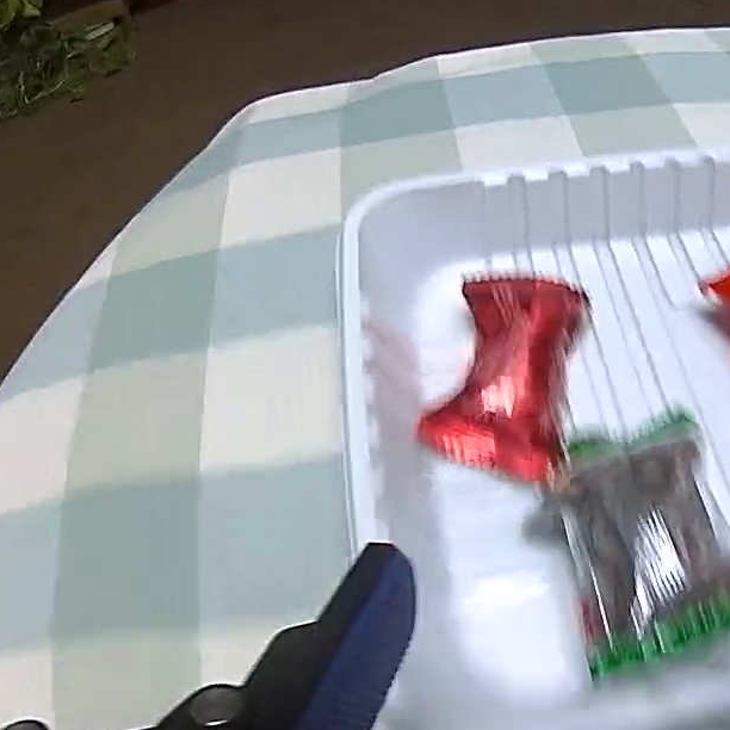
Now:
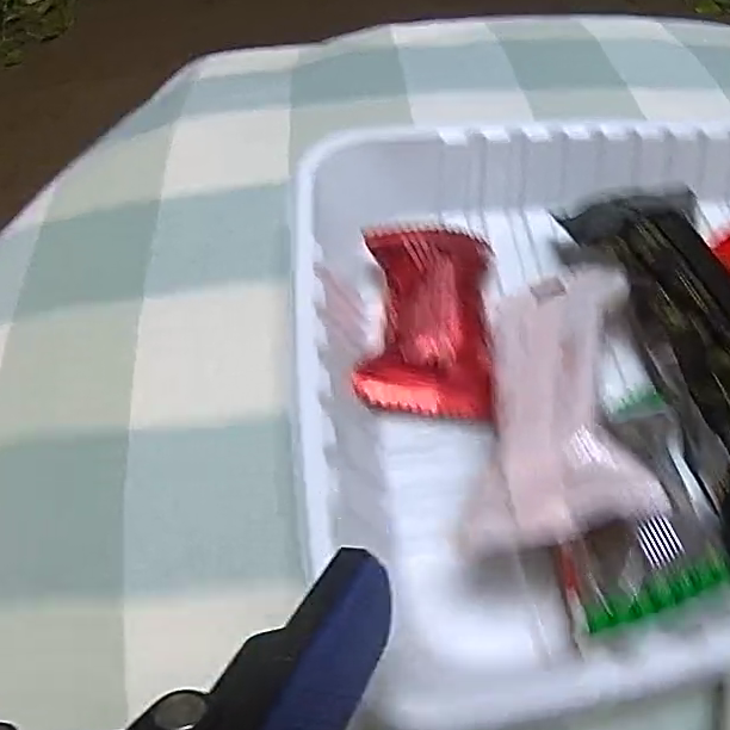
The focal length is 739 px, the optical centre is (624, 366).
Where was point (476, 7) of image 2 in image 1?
[536, 14]
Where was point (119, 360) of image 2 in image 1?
[187, 412]
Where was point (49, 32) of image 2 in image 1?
[112, 66]
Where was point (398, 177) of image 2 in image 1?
[443, 224]
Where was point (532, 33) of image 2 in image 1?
[575, 56]
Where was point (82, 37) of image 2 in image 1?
[145, 69]
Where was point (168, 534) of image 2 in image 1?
[238, 576]
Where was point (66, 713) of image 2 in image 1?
out of view
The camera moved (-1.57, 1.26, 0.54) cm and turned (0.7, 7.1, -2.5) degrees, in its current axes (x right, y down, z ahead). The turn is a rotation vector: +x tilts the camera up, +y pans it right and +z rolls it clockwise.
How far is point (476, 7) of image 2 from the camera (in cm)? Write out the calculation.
In image 1: (536, 14)
Lens distortion: too large to triangulate
Depth ≈ 130.2 cm
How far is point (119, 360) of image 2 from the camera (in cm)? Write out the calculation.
In image 1: (187, 412)
Lens distortion: too large to triangulate
Depth ≈ 19.4 cm
